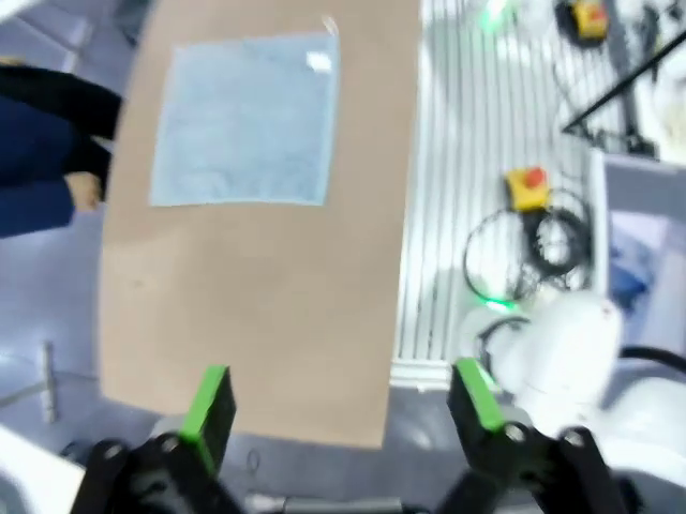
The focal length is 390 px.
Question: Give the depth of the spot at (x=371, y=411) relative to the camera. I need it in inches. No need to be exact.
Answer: approx. 26 inches

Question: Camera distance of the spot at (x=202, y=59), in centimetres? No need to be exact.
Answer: approx. 67 centimetres

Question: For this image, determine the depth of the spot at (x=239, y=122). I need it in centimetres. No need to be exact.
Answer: approx. 67 centimetres

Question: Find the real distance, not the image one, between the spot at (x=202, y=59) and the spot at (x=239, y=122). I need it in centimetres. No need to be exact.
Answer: approx. 18 centimetres

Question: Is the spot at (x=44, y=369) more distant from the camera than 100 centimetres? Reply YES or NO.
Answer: YES

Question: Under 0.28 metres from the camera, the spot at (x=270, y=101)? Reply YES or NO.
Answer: NO

